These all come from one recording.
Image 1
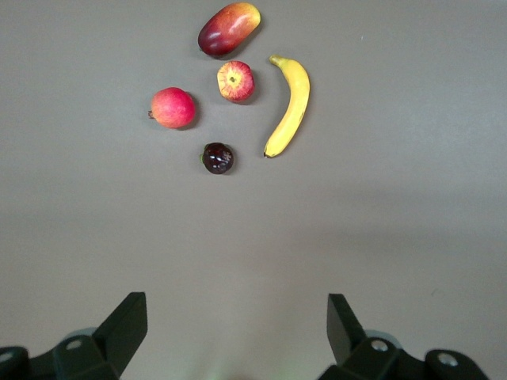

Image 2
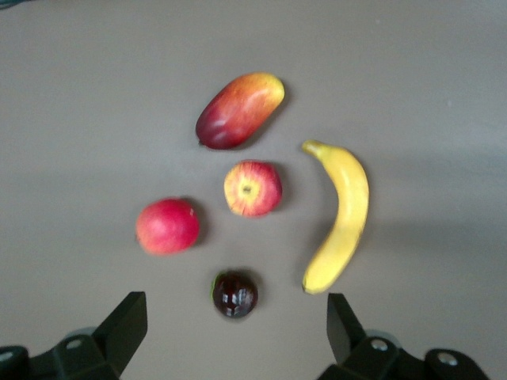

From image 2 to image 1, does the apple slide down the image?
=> No
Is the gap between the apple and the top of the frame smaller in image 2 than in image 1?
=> No
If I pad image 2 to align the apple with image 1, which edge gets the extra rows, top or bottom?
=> Bottom
